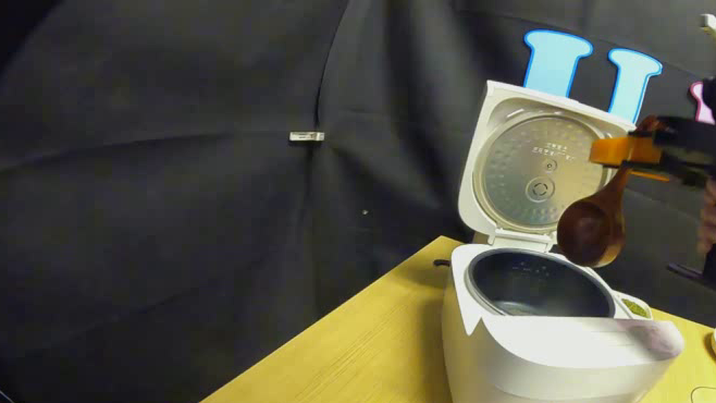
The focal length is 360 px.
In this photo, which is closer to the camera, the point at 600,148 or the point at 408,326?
the point at 600,148

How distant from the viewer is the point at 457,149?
32.60 inches

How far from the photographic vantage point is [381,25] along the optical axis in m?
0.856

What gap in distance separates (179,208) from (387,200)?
0.537 meters

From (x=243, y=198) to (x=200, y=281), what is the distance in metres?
0.245

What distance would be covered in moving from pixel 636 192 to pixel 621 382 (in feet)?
1.985

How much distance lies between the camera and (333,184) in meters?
0.970

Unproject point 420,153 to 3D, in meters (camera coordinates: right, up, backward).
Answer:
(0.155, 0.143, -0.881)

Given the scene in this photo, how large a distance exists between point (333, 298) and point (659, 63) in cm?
117.0

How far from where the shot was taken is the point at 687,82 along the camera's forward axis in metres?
0.488

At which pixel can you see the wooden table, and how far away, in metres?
(373, 385), 0.387 metres

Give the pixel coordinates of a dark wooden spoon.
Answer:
(592,226)

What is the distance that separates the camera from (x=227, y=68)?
0.680 meters

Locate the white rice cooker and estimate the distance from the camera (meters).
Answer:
(541, 356), 0.217 meters

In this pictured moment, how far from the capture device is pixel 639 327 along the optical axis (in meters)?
0.225

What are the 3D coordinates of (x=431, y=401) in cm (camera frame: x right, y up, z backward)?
(7.6, -27.8, -35.6)

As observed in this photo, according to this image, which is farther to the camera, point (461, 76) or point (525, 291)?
point (461, 76)

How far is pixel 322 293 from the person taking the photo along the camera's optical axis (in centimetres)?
105.6

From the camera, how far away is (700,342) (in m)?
0.401

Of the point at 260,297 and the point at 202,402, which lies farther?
the point at 260,297
